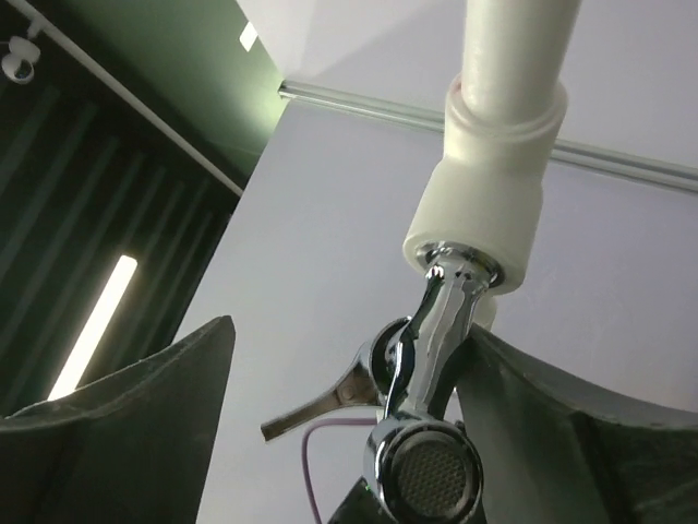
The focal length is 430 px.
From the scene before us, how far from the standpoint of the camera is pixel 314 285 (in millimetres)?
789

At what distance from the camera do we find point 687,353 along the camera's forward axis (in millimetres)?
613

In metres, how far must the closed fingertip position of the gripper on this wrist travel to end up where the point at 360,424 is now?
0.57

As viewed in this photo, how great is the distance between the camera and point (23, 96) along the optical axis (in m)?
1.70

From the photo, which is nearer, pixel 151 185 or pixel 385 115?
pixel 385 115

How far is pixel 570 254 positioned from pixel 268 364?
0.55m

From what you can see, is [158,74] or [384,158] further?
[158,74]

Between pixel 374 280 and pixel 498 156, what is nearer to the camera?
pixel 498 156

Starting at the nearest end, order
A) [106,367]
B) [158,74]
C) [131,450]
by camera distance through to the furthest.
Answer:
[131,450], [158,74], [106,367]

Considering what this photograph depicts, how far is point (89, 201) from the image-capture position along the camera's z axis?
195.8 cm

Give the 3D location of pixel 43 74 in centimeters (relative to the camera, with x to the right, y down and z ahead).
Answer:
(-123.5, -76.4, 171.3)

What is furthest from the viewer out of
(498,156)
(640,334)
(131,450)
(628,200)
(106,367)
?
(106,367)

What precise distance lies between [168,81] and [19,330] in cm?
125.5

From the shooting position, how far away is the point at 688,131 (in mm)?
578

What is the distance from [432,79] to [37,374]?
7.001 ft

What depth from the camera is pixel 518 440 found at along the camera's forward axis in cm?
8.7

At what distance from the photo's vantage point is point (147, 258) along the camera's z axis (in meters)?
2.21

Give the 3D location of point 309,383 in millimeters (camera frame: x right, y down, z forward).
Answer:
(-66, 210, 742)

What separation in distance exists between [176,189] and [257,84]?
3.368 feet

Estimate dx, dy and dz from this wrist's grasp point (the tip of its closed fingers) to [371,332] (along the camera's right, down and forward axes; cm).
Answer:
(4.4, 9.9, 58.9)

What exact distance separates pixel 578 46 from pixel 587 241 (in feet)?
0.99

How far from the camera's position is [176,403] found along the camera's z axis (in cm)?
9.4

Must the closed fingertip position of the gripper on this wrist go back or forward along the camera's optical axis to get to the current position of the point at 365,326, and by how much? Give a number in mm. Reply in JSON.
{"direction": "forward", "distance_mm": 595}

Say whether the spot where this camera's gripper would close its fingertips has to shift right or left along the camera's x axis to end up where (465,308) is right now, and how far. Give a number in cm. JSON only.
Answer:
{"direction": "right", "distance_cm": 3.6}

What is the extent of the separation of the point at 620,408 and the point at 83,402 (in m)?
0.09

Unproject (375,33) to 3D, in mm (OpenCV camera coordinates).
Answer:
(45, -359, 663)

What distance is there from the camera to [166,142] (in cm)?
213.5
